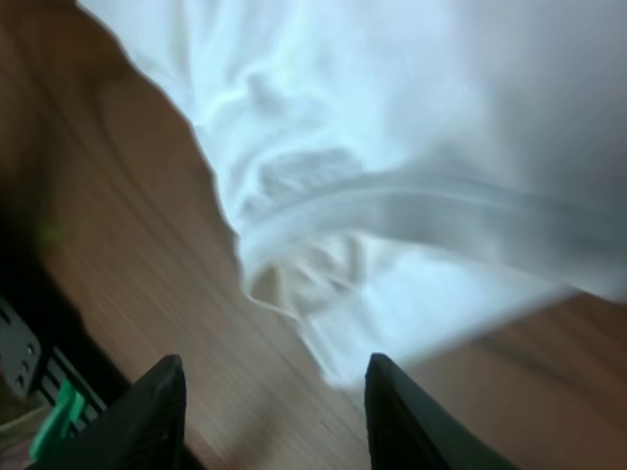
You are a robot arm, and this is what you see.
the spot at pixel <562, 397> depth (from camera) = 7in.
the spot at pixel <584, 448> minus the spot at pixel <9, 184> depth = -5in.
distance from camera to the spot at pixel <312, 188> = 7in.
